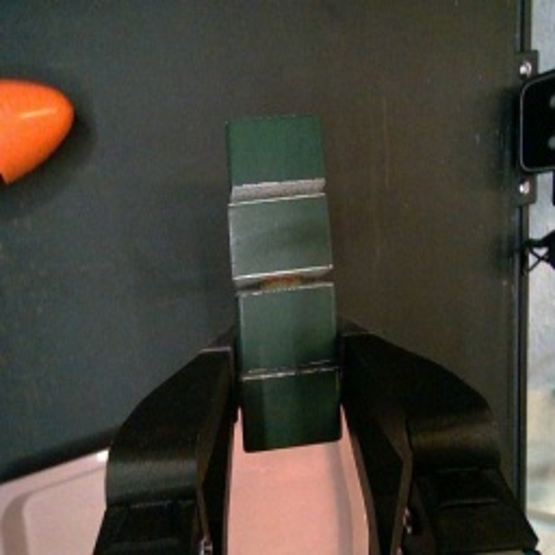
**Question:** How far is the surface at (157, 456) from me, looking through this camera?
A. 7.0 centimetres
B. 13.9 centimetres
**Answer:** A

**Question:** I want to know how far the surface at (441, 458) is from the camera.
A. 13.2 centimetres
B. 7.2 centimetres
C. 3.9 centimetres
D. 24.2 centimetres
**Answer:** B

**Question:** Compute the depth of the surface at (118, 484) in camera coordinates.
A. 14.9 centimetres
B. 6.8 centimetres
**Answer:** B

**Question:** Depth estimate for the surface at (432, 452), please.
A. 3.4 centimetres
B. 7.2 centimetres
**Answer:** B

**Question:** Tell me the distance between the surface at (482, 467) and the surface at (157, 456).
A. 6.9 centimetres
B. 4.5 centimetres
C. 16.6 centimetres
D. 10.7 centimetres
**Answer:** A

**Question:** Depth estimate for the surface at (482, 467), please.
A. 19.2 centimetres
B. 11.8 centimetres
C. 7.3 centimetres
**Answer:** C

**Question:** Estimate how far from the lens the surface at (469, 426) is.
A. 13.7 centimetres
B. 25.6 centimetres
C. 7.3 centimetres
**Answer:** C

